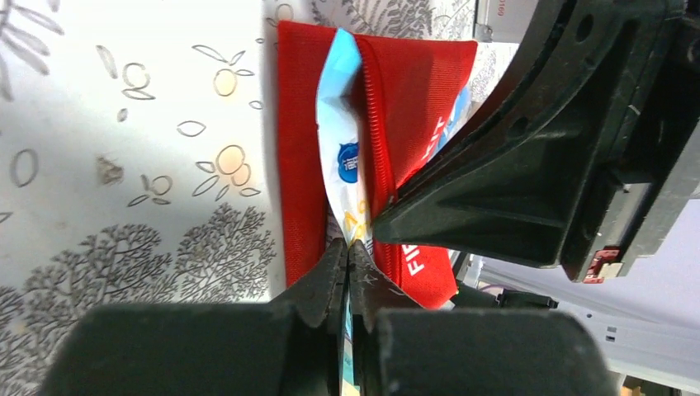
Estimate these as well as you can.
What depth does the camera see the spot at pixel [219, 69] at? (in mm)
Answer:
Roughly 103 millimeters.
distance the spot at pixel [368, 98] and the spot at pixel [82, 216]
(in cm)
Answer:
They're about 10 centimeters apart.
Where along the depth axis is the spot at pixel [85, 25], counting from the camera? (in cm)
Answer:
Close to 7 centimeters.
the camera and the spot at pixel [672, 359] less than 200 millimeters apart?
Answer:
no
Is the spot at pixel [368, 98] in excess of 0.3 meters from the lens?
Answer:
no
